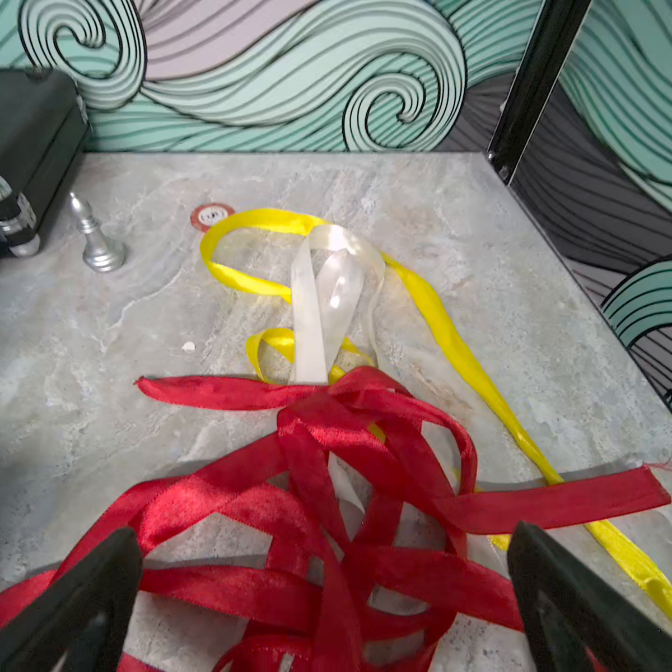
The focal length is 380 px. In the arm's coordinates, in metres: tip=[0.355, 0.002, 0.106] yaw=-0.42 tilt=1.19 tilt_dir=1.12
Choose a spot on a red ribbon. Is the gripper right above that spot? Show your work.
Red ribbon: at (312, 621)
Going straight down, the gripper lands at: (299, 606)
Error right in the image ≈ 0.006 m
Error up in the image ≈ -0.005 m
Image right, in the arm's axes = (cos(yaw), sin(yaw)) = (cos(-0.42), sin(-0.42)) = (0.913, -0.408)
Image up, in the arm's axes = (-sin(yaw), cos(yaw)) = (0.408, 0.913)
Move = error right × image right + error up × image up = 0.006 × (0.913, -0.408) + (-0.005) × (0.408, 0.913) = (0.003, -0.007) m
New position = tip + move = (0.355, 0.002) + (0.003, -0.007) = (0.358, -0.005) m
Distance to move = √(0.003² + (-0.007)²) = 0.008 m
Lined up (within 0.02 m)? 0.008 < 0.02, so yes
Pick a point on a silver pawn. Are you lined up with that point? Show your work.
Silver pawn: at (106, 253)
Going straight down, the gripper lands at: (299, 606)
Error right in the image ≈ -0.158 m
Error up in the image ≈ 0.210 m
Image right, in the arm's axes = (cos(yaw), sin(yaw)) = (cos(-0.42), sin(-0.42)) = (0.913, -0.408)
Image up, in the arm's axes = (-sin(yaw), cos(yaw)) = (0.408, 0.913)
Move = error right × image right + error up × image up = -0.158 × (0.913, -0.408) + 0.210 × (0.408, 0.913) = (-0.059, 0.256) m
New position = tip + move = (0.355, 0.002) + (-0.059, 0.256) = (0.296, 0.258) m
Distance to move = √((-0.059)² + 0.256²) = 0.263 m
Lined up (within 0.02 m)? 0.263 ≥ 0.02, so no
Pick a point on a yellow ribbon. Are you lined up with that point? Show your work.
Yellow ribbon: at (270, 220)
Going straight down, the gripper lands at: (299, 606)
Error right in the image ≈ -0.037 m
Error up in the image ≈ 0.271 m
Image right, in the arm's axes = (cos(yaw), sin(yaw)) = (cos(-0.42), sin(-0.42)) = (0.913, -0.408)
Image up, in the arm's axes = (-sin(yaw), cos(yaw)) = (0.408, 0.913)
Move = error right × image right + error up × image up = -0.037 × (0.913, -0.408) + 0.271 × (0.408, 0.913) = (0.077, 0.263) m
New position = tip + move = (0.355, 0.002) + (0.077, 0.263) = (0.432, 0.265) m
Distance to move = √(0.077² + 0.263²) = 0.274 m
Lined up (within 0.02 m)? 0.274 ≥ 0.02, so no
